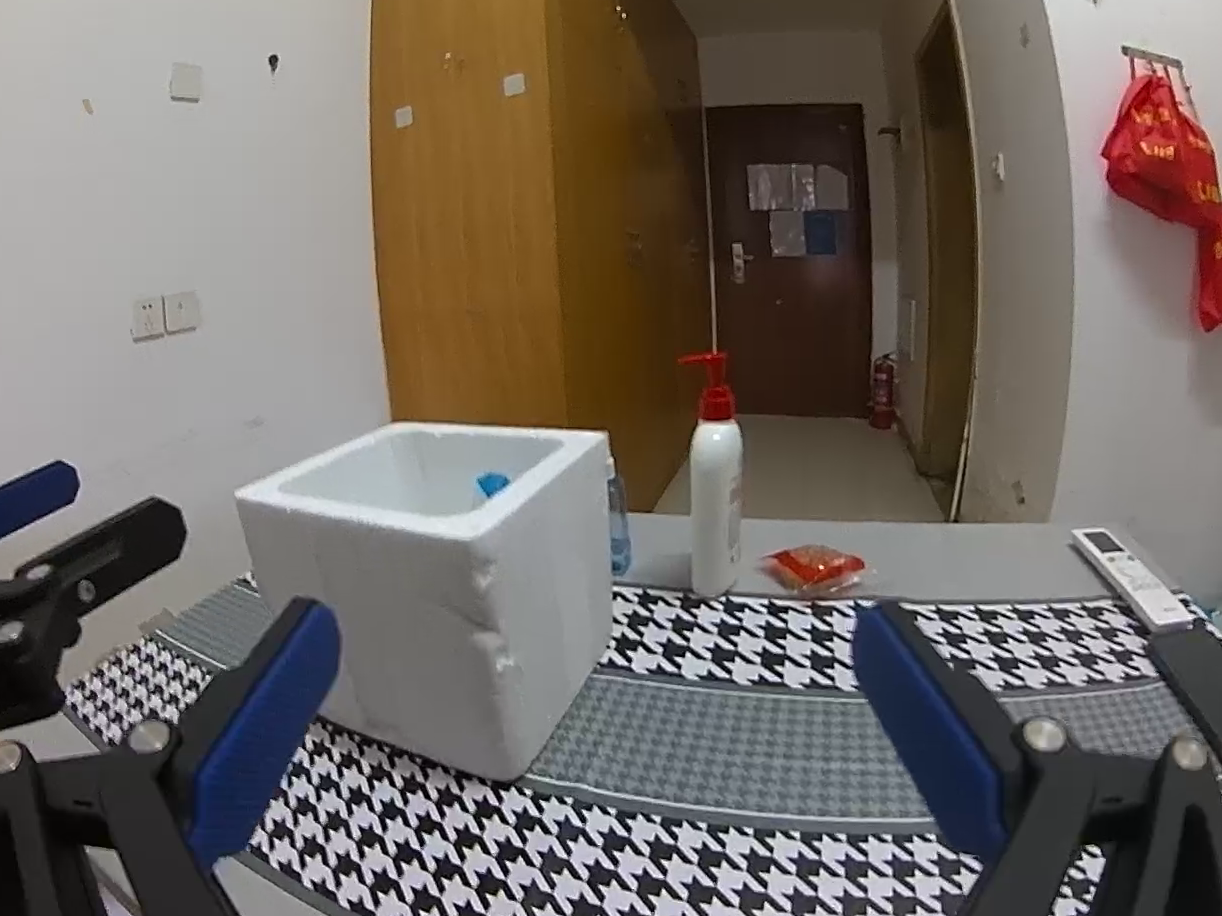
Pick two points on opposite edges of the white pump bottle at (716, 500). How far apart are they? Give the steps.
Physical span ~ 19.9 cm
Edge pixels: (710, 351), (720, 594)
Span in the image = sqrt((720 - 710)**2 + (594 - 351)**2) = 243 px
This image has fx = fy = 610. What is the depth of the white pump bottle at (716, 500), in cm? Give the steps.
Distance from the camera = focal length * physical span / span in the image = 610 * 19.9 / 243 = 50.0 cm
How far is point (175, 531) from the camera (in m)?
0.136
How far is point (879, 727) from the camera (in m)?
0.316
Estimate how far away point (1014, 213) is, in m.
1.369
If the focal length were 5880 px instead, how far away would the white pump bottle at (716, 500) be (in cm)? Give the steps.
Distance from the camera = focal length * physical span / span in the image = 5880 * 19.9 / 243 = 481.5 cm
